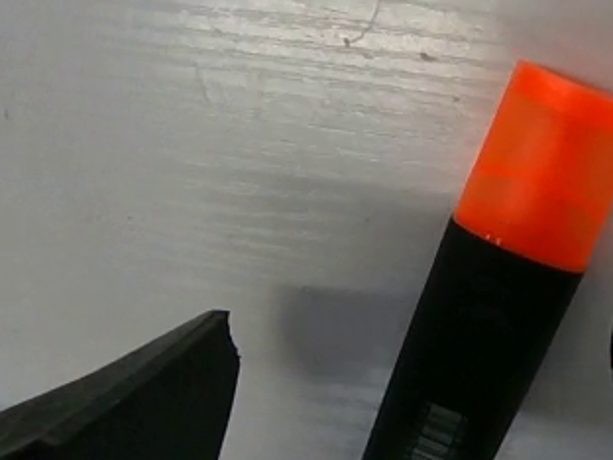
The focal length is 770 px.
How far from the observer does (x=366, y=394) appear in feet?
0.551

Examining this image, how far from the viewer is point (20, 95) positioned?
178mm

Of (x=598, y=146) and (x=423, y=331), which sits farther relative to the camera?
(x=423, y=331)

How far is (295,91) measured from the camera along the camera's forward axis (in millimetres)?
159

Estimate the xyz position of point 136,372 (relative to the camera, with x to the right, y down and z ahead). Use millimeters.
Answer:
(-23, 20, 115)

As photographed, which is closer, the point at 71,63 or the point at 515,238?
the point at 515,238

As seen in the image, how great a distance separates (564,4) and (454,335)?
0.066m

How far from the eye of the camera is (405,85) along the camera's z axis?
0.500ft

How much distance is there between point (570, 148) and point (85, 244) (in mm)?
108

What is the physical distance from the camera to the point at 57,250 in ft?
0.601

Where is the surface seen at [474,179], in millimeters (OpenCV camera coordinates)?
(31, -9, 142)

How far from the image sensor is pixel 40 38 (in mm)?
174

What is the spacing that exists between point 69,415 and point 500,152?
8.2cm

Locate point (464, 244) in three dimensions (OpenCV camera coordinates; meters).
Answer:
(0.029, 0.003, 0.142)

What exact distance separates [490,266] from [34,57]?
10.6 centimetres

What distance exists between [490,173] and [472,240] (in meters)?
0.013

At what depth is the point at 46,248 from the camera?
18.4 cm

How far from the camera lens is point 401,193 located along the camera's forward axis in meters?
0.157

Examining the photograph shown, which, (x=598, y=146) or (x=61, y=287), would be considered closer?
(x=598, y=146)

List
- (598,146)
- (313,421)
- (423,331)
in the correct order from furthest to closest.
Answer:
(313,421) > (423,331) > (598,146)

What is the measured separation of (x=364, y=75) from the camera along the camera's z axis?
0.155 m

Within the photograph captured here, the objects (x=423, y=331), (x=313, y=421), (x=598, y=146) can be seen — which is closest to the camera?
(x=598, y=146)

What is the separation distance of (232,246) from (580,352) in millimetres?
77
